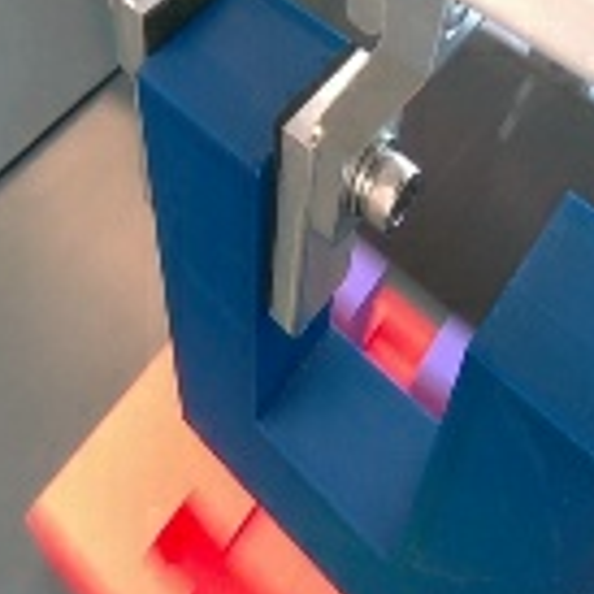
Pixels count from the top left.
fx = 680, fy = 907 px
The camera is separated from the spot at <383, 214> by 11.2 centimeters.
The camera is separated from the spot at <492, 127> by 45.7 centimeters.
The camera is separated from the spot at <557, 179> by 44.1 centimeters.
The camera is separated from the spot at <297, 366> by 17.1 centimeters.
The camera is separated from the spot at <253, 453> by 17.2 centimeters.
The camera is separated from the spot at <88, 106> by 59.6 centimeters.
